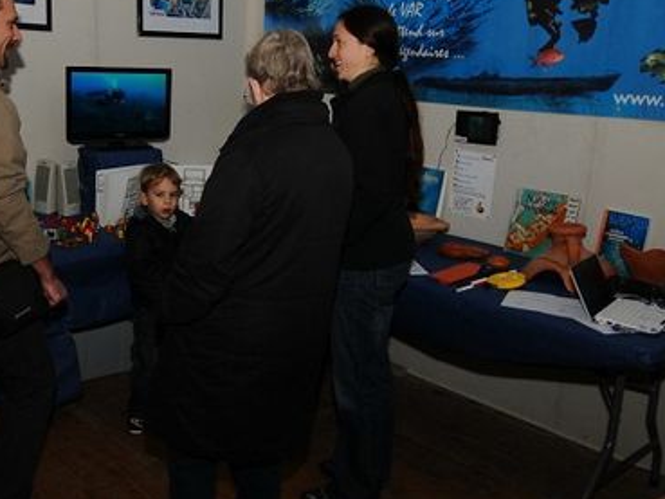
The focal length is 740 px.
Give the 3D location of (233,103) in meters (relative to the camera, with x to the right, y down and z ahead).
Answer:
(-0.65, -0.93, 4.56)

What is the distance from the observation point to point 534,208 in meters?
3.58

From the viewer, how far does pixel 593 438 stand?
356 centimetres

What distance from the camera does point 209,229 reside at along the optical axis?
72.5 inches

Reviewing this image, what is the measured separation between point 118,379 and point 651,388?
2.45m

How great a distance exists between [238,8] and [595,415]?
296cm

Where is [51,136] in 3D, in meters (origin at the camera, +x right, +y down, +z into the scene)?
(-1.49, -0.60, 3.68)

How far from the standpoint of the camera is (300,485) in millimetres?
3047

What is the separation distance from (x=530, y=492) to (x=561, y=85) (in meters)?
1.74

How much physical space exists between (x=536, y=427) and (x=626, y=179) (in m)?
1.23

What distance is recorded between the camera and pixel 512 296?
9.69 feet

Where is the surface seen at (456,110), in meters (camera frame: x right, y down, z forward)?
(0.59, -0.70, 3.77)

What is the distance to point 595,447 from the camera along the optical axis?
3.56 meters

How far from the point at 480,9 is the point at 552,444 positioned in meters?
2.04

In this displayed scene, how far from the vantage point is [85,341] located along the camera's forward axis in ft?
11.9

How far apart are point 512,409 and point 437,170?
123 cm

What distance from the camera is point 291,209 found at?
1872 millimetres

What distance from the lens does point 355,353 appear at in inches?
106
